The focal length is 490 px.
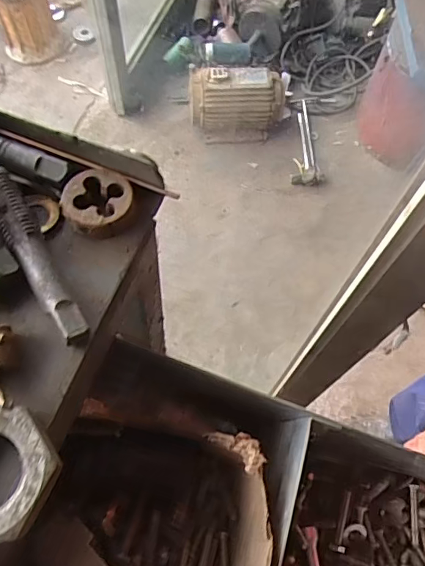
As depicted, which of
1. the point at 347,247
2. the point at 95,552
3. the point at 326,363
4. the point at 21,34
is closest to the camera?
the point at 95,552

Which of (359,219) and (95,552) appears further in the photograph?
(359,219)

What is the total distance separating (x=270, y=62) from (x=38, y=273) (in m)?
1.463

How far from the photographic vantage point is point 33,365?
18.2 centimetres

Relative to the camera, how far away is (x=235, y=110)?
52.96 inches

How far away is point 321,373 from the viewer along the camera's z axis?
66.7cm

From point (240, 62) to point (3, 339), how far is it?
4.593 ft

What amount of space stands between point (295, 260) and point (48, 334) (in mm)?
1159

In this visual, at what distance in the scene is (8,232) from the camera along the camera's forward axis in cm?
19.0

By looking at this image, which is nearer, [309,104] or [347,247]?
[347,247]

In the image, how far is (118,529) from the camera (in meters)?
0.241

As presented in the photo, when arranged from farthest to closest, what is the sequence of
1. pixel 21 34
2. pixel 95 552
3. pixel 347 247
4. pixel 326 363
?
pixel 21 34
pixel 347 247
pixel 326 363
pixel 95 552

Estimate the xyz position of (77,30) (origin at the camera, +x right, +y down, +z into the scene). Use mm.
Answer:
(-449, -838, 1615)

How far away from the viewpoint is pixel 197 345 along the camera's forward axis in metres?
1.185

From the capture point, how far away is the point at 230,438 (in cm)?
22.3

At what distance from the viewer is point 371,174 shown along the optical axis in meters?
1.423

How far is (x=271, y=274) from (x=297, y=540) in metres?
1.037

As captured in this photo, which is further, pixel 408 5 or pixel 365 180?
pixel 365 180

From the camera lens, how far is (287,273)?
1.288 m

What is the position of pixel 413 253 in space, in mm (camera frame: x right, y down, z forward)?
(156, -22, 379)

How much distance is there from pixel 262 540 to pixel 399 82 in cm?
122.3

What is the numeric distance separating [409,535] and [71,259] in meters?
0.262

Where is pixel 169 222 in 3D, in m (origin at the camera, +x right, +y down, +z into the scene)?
(-0.116, -0.162, 1.300)
